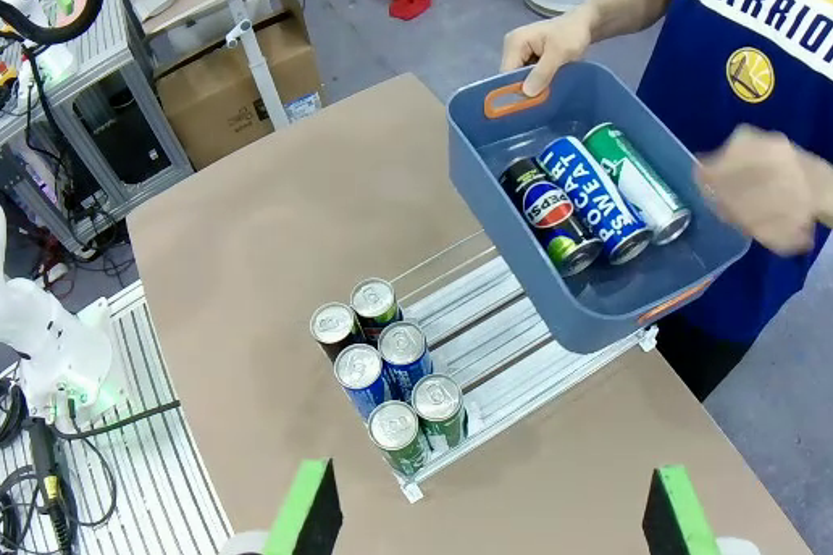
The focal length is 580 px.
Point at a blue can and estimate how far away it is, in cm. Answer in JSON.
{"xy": [615, 223], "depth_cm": 51.6}
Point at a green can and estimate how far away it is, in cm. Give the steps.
Pixel: (396, 436)
Edge pixels: (382, 451), (417, 423)
Size in pixels = sqrt((417 - 382)^2 + (451 - 423)^2) = 45 px
Physical size ≈ 4.6 cm
Depth = focal length * physical size / size in pixels = 580 * 4.6 / 45 = 59.3 cm
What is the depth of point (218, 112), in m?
1.885
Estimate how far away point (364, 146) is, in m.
0.944
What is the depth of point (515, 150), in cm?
60.8
